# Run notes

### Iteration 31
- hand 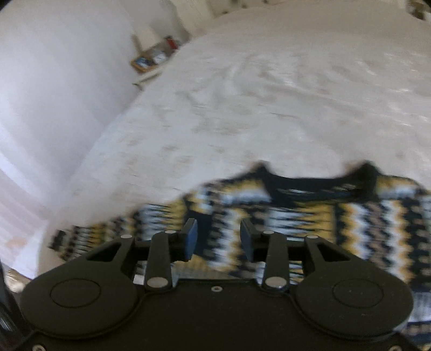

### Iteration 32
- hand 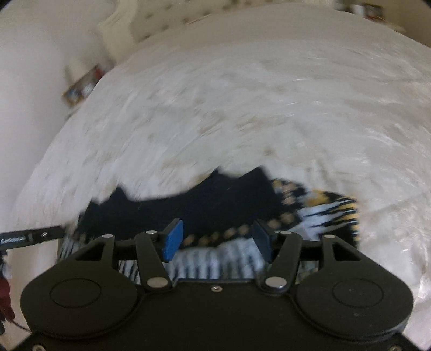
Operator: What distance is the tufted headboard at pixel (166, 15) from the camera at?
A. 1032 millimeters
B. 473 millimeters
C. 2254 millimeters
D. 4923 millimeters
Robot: A
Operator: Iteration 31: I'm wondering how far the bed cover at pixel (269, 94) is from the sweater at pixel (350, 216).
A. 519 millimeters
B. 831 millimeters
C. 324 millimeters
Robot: C
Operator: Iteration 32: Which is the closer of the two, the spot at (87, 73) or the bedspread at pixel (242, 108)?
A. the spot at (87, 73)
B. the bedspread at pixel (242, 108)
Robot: B
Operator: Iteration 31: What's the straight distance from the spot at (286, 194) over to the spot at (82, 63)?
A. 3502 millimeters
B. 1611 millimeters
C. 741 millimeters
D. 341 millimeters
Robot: B
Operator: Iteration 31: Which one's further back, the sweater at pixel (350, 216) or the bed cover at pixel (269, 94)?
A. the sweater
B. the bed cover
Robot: B
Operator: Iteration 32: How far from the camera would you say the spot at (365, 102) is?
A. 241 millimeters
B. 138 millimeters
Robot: A
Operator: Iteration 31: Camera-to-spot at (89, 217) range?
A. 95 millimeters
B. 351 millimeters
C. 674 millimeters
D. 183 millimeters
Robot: B
